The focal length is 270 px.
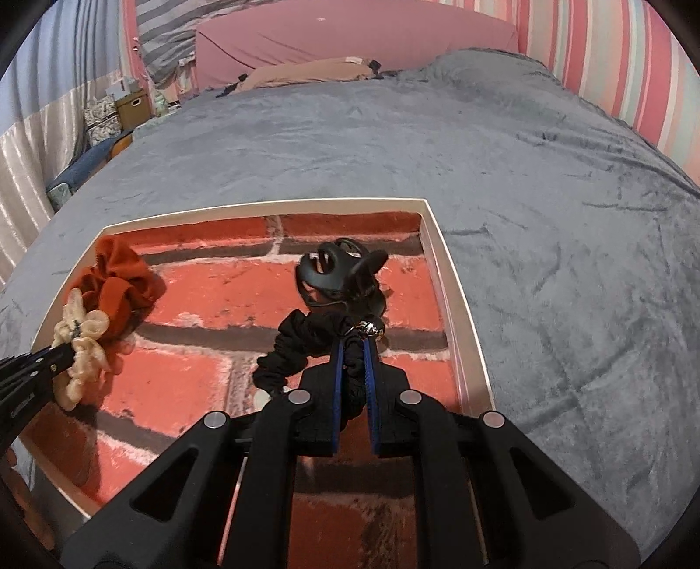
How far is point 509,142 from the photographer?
41.0 cm

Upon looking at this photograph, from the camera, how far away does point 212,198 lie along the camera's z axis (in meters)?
0.274

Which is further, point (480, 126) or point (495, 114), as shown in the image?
point (495, 114)

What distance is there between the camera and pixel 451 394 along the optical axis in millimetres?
126

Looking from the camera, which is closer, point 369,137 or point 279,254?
point 279,254

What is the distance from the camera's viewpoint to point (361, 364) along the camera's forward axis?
0.348ft

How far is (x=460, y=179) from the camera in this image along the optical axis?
0.290 meters

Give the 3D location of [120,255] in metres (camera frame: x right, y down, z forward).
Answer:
(-0.171, -0.017, 0.147)

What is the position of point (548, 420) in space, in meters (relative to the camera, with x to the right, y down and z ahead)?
(0.115, 0.082, 0.109)

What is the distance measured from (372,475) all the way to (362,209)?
175mm

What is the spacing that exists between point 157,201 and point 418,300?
347mm

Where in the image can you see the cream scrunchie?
[81, 345]

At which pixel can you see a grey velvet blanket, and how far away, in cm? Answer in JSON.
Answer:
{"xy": [546, 218], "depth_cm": 23.9}

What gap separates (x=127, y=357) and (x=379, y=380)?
0.177 meters

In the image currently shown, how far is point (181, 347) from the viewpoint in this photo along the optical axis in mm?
147

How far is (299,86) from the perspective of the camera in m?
0.867

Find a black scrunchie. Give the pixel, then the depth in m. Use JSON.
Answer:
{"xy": [306, 342], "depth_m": 0.119}

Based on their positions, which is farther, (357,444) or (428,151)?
(428,151)

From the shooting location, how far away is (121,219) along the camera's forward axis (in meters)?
0.268

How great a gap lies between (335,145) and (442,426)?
37.6cm
